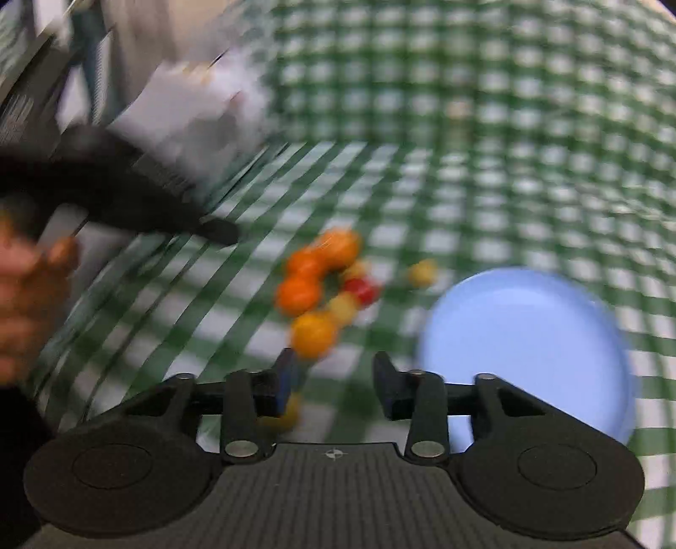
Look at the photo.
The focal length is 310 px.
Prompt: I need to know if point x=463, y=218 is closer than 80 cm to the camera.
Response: yes

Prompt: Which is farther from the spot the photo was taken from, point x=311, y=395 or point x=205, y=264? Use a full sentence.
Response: Comparing how far point x=311, y=395 and point x=205, y=264 are from the camera, the farther is point x=205, y=264.

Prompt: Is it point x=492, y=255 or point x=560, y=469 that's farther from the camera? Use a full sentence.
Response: Between point x=492, y=255 and point x=560, y=469, the more distant from the lens is point x=492, y=255.

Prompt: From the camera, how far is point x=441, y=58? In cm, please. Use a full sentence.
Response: Along the camera's viewing axis, point x=441, y=58 is 42.1 cm out.

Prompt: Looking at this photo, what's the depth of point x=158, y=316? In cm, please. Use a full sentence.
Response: The distance between the lens and point x=158, y=316 is 34.0 cm.

